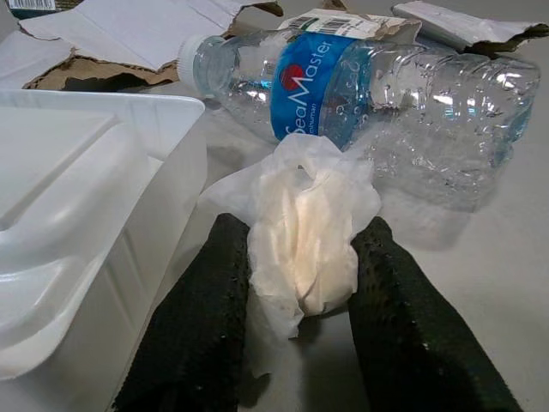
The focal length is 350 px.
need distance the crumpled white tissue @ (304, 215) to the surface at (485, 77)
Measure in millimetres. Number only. 82
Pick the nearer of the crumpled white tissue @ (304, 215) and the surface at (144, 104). crumpled white tissue @ (304, 215)
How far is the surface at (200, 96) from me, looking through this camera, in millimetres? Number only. 191
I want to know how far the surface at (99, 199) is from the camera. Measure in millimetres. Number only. 90
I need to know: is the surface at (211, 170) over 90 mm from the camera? Yes.
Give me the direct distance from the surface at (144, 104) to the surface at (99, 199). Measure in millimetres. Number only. 50
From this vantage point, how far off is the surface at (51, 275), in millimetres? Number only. 81
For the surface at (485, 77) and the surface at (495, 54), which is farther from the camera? surface at (495, 54)
